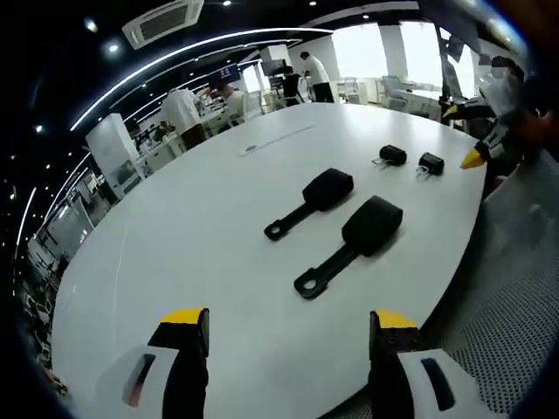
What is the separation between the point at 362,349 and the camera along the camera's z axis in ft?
0.43

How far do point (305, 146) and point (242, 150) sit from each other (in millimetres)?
216

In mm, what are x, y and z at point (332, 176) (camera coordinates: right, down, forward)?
(68, -74, 279)

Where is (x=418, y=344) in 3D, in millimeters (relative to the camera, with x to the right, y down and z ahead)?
(62, 57, 57)

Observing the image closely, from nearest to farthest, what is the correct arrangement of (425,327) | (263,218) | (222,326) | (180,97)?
(425,327), (222,326), (263,218), (180,97)

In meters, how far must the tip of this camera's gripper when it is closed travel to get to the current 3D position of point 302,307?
0.07

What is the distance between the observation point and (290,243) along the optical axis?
241 mm

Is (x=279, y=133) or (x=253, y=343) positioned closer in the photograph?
(x=253, y=343)

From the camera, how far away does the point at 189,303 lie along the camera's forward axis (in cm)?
20.2

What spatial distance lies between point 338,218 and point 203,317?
0.21 meters

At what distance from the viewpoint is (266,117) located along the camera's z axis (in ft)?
2.91

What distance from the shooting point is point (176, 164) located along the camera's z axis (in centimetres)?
69.5

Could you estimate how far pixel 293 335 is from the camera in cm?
15.6

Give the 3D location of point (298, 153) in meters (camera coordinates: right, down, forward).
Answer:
(0.023, -0.175, 0.436)

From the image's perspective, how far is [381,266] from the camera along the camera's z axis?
0.610ft

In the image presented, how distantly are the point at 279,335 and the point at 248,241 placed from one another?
14.1 centimetres

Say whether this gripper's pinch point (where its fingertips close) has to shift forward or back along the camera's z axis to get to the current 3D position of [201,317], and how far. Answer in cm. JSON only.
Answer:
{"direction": "back", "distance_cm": 3.0}

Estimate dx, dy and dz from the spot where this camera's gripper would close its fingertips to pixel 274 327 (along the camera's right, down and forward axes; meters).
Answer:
(-0.018, 0.047, 0.050)

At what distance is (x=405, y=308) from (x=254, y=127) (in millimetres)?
871

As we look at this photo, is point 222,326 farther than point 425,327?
Yes

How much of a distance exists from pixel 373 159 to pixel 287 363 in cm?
38.7

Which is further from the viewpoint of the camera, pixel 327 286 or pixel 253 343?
pixel 327 286

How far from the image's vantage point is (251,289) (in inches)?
8.02

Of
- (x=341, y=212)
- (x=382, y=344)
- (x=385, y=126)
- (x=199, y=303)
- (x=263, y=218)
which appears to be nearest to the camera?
(x=382, y=344)

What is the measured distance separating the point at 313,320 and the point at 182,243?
25.8 cm

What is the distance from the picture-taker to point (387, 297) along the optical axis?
0.16 metres

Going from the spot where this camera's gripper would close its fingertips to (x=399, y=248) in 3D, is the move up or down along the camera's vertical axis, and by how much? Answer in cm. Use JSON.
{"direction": "up", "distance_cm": 2.9}
